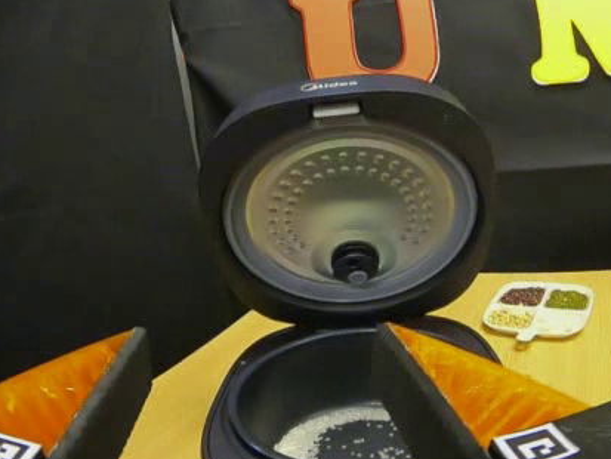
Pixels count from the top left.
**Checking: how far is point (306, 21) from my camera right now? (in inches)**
Around 32.4 inches

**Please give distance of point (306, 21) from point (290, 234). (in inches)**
Around 24.9 inches

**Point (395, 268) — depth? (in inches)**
Around 15.3 inches

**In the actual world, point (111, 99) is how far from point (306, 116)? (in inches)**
Around 28.5 inches

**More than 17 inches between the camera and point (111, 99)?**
Yep

